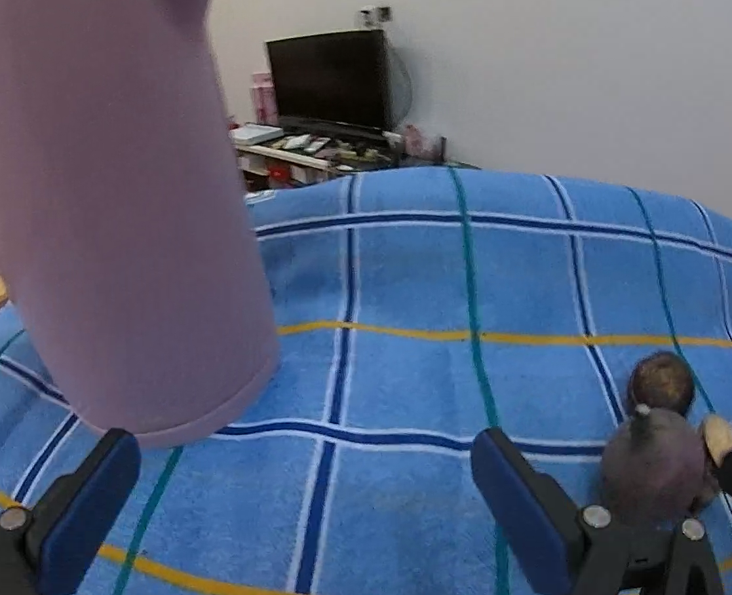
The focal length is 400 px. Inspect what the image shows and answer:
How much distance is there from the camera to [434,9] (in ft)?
4.12

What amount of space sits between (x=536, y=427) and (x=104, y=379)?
202 mm

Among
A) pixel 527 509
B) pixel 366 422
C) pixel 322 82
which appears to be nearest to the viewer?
pixel 527 509

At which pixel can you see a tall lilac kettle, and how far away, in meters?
[99, 198], 0.112 meters

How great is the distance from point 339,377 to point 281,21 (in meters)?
2.29

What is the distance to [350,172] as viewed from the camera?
1448mm

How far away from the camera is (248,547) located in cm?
12.8

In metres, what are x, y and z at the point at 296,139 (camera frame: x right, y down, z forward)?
(-0.321, -0.785, 1.849)

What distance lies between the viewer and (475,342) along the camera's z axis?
0.23 metres

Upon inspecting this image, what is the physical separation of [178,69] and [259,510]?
0.17 meters

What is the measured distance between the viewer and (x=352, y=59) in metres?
1.48

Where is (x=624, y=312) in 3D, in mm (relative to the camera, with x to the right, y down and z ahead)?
(180, 7, 235)

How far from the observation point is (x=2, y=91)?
0.250 feet

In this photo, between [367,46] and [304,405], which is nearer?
[304,405]

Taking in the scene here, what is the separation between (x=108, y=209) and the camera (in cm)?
11.6

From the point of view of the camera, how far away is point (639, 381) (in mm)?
175

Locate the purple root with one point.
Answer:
[653,474]

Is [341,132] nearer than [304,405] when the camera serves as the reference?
No
